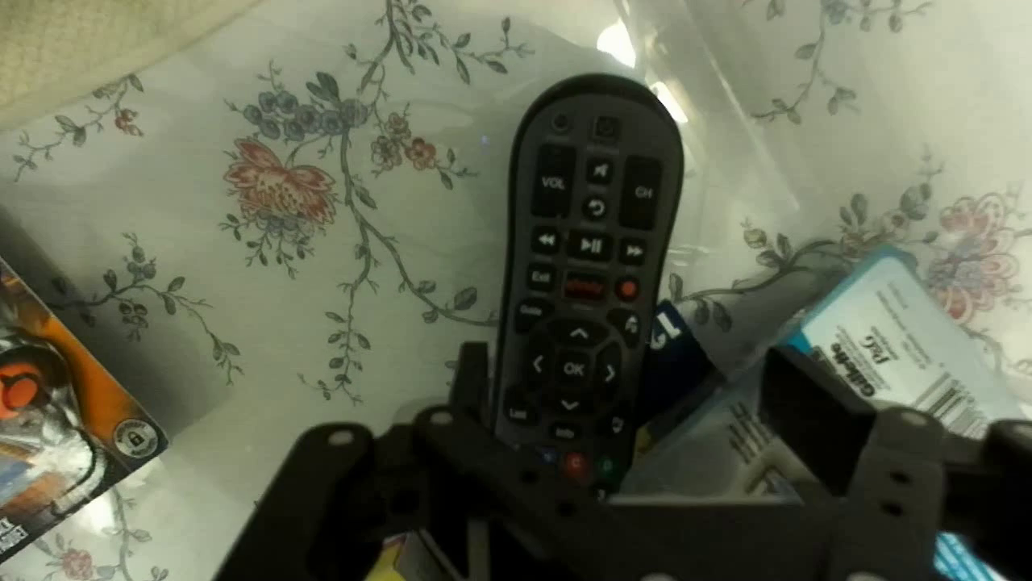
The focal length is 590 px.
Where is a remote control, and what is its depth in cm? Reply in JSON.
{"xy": [584, 266], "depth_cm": 17.5}
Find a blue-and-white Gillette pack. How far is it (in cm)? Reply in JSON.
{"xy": [903, 339], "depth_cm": 17.3}
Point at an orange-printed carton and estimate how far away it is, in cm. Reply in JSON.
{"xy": [65, 428], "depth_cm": 20.0}
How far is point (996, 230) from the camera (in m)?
0.196
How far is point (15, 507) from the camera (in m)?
0.206
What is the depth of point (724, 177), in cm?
19.7
